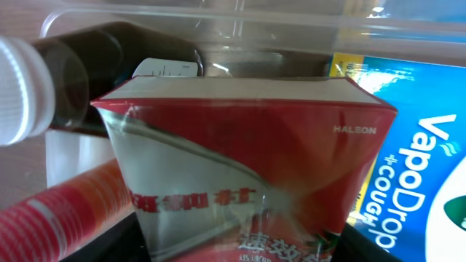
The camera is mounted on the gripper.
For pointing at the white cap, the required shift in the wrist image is up.
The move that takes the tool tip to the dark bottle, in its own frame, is 5.6 cm to the left, 5.6 cm up and 0.6 cm forward.
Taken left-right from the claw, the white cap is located 5.8 cm to the left.
